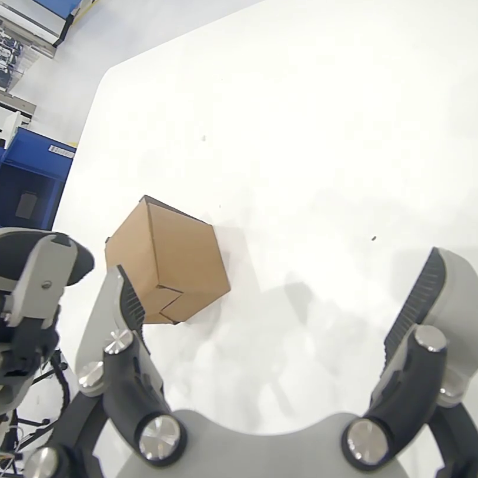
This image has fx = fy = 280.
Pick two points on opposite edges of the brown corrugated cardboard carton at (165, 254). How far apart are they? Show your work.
Physical span ≈ 11.4 cm
Edge pixels: (134, 209), (202, 308)
Apparent span = √((202 - 134)² + (308 - 209)²) = 120 px
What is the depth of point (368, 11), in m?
0.245
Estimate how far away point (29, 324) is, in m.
0.145
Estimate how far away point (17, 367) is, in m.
0.141
